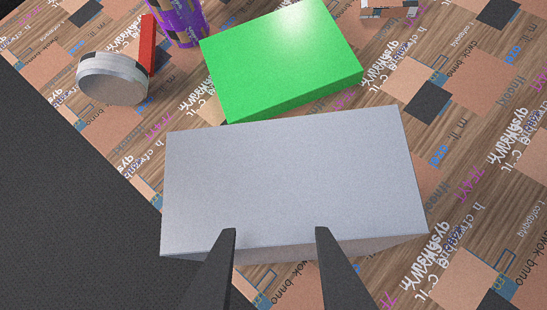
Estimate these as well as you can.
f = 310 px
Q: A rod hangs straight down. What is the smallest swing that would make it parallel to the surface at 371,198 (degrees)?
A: 90 deg.
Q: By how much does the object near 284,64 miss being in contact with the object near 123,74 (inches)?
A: 3.1 inches.
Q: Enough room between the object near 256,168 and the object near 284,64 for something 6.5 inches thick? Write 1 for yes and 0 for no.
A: 0
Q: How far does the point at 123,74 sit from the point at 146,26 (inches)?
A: 5.8 inches.
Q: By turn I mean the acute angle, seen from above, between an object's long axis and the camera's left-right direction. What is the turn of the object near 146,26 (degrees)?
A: 84 deg.
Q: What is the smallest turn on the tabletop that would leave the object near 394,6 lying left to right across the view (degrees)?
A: 5 deg.
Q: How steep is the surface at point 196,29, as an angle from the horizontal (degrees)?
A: 90 deg.
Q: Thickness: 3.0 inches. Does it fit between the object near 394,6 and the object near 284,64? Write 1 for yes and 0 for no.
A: 0
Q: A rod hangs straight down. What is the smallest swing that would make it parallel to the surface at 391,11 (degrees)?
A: 0 deg.
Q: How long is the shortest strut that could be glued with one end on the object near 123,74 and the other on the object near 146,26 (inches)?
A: 0.5 inches.
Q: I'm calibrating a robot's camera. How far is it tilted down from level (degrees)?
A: 68 deg.
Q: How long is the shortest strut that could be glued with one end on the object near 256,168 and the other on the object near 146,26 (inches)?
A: 9.2 inches.
